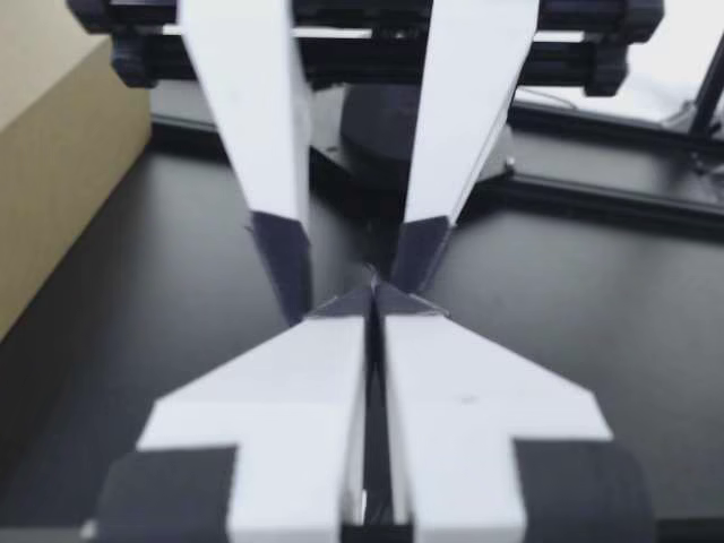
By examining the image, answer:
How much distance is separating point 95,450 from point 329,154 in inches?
12.61

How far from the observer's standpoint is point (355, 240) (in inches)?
22.03

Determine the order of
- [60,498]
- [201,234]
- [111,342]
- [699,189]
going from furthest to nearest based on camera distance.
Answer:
1. [699,189]
2. [201,234]
3. [111,342]
4. [60,498]

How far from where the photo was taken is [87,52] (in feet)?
1.560

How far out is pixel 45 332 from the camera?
440 millimetres

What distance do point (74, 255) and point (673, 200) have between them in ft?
1.622

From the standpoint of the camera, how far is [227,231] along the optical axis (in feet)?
1.793

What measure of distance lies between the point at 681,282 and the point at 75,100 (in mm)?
464

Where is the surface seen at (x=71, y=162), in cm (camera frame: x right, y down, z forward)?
(-20.9, -7.0, 48.1)

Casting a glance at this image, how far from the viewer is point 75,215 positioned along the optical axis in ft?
1.647

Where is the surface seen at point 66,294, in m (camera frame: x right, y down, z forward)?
(-0.207, 0.018, 0.468)

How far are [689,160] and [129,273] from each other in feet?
1.855

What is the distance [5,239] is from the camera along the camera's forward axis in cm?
41.0

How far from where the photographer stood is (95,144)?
0.515 meters

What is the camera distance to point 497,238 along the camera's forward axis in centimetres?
58.7

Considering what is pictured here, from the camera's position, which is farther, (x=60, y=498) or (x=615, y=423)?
(x=615, y=423)

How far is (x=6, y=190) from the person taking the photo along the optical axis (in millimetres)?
401

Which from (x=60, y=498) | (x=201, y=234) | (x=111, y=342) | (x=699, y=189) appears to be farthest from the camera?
(x=699, y=189)

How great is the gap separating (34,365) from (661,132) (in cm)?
63.5

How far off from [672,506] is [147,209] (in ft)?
1.360

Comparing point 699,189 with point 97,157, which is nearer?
point 97,157

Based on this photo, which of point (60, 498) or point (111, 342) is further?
point (111, 342)

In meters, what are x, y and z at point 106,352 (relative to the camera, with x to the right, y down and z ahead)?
(-0.167, 0.051, 0.435)
